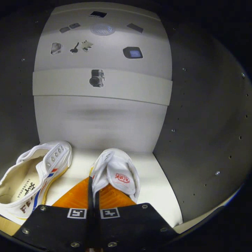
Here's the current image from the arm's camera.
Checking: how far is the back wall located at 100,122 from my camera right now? Around 25.8 cm.
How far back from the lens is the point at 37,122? Around 22.5 cm.
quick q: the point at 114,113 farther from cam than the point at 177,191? Yes.
